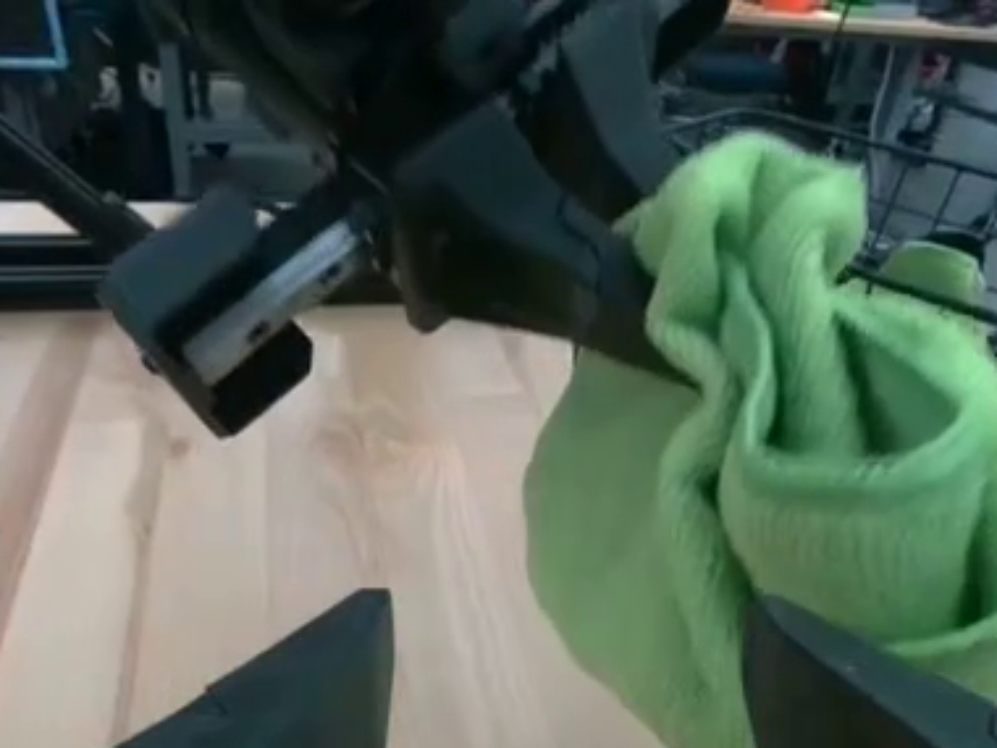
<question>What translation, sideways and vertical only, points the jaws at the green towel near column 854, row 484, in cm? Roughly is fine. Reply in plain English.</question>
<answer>It needs 5cm right and 1cm up.</answer>
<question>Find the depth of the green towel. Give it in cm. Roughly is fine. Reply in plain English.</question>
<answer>Approximately 14cm.</answer>
